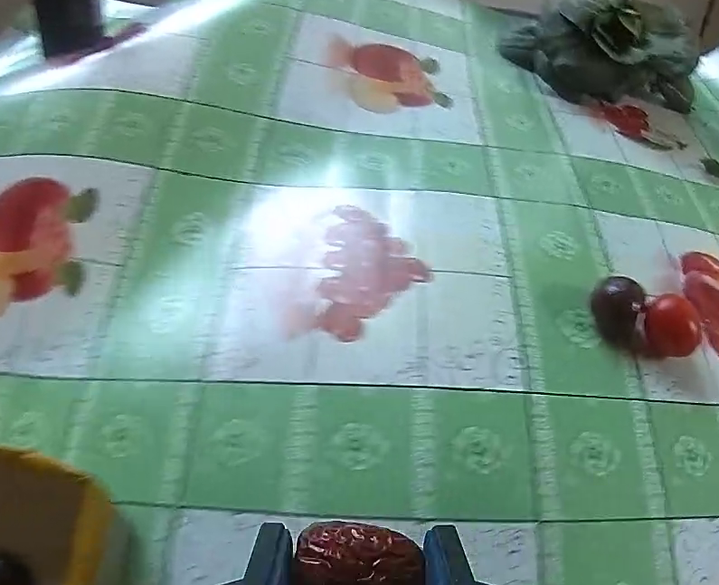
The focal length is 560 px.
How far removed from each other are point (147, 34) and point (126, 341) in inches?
9.74

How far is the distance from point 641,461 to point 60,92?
39.8cm

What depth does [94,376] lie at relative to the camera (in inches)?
9.36

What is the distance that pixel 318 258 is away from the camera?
285 millimetres

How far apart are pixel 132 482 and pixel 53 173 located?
0.639 feet

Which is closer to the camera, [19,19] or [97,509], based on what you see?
[97,509]

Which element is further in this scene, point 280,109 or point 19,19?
point 19,19

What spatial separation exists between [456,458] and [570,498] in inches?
1.98

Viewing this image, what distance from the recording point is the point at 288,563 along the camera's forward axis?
102mm

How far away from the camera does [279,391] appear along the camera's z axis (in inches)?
9.16

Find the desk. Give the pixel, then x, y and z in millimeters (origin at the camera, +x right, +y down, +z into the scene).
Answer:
[270,398], at (-38, 44, 230)

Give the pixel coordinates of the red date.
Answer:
(356, 568)

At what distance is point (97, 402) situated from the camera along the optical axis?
22.9 centimetres

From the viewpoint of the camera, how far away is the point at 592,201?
330mm

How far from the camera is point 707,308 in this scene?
0.277 m

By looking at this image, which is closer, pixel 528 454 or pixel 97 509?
pixel 97 509

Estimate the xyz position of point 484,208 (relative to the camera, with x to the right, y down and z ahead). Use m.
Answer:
(0.071, -0.050, 0.317)

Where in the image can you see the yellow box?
(72, 543)

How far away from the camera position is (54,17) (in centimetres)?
35.5

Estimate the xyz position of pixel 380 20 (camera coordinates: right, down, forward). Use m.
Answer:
(0.018, -0.239, 0.445)
